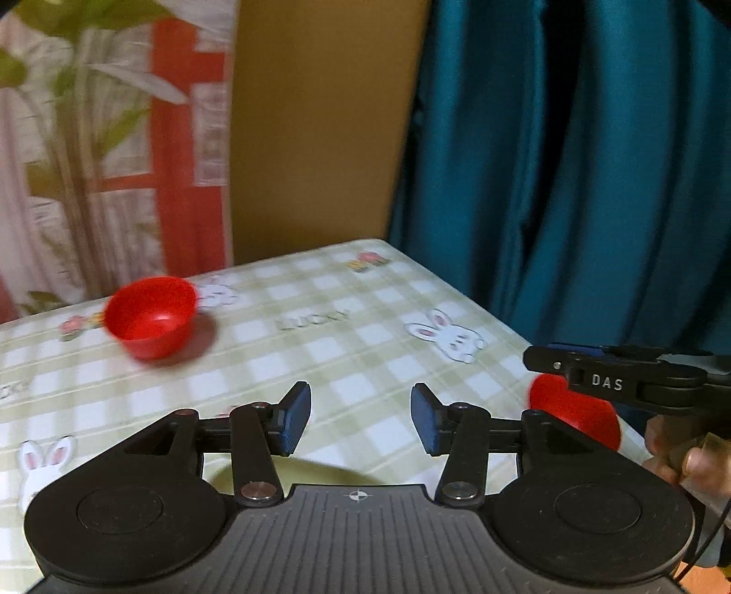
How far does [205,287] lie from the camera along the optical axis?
0.445 meters

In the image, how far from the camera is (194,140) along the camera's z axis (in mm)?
371

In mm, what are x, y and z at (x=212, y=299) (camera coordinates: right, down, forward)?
(-198, -12, 424)

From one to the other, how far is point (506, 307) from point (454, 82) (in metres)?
0.379

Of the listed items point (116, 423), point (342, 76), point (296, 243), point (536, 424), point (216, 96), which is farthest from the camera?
point (296, 243)

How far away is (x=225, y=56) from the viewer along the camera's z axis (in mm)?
320

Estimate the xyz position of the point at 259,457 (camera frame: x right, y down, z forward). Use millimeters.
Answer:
(-23, 34, 70)

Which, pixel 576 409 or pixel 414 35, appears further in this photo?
pixel 414 35

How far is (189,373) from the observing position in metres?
0.320

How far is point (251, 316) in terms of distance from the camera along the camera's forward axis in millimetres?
406

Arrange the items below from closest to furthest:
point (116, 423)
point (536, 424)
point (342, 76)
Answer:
point (536, 424)
point (116, 423)
point (342, 76)

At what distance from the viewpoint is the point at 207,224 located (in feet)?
1.495

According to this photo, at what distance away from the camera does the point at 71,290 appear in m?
0.380

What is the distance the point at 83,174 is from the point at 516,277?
647 mm

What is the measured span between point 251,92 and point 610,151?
0.513 m

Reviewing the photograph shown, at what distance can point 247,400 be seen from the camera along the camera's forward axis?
1.012ft

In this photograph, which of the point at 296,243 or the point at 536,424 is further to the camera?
the point at 296,243

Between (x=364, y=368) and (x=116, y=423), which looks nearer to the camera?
(x=116, y=423)

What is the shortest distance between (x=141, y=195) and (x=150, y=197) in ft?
0.041

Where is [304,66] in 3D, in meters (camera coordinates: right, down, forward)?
(-0.081, -0.341, 0.389)

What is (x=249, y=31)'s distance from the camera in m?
0.319

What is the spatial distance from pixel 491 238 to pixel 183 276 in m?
0.498

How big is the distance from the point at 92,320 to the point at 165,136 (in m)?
0.258
